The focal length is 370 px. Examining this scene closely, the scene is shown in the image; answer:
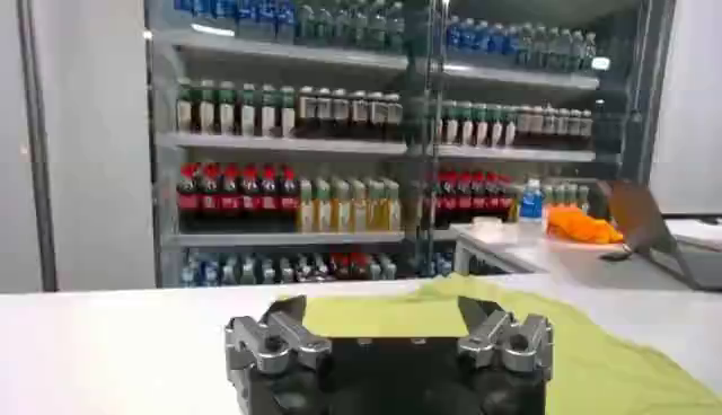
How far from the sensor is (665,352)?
54.2 cm

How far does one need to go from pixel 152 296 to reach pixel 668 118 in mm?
2586

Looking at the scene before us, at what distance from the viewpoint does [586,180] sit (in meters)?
1.83

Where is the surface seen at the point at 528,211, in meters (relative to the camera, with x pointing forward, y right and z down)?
(1.125, 0.503, -0.003)

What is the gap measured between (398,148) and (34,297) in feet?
3.97

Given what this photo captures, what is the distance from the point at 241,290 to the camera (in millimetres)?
695

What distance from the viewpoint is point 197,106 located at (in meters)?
1.32

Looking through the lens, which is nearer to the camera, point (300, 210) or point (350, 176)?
point (300, 210)

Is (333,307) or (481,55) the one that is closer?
(333,307)

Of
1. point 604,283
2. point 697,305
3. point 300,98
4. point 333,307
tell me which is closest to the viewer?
point 333,307

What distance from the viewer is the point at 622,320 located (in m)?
0.64

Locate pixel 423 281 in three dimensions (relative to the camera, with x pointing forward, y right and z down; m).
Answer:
(0.783, 0.129, 0.145)

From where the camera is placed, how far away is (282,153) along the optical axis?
1.68 metres

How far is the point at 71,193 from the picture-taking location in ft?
5.71

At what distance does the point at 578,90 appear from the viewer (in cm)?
178.7

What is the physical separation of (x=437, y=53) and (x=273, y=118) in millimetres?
657

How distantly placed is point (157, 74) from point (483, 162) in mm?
1486

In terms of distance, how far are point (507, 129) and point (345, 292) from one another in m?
1.28

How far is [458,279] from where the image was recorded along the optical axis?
80.3 centimetres

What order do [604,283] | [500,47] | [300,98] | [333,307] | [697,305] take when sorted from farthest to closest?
1. [500,47]
2. [300,98]
3. [604,283]
4. [697,305]
5. [333,307]

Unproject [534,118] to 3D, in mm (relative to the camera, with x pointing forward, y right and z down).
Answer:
(1687, 782, -425)

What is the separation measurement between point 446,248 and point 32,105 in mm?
1970
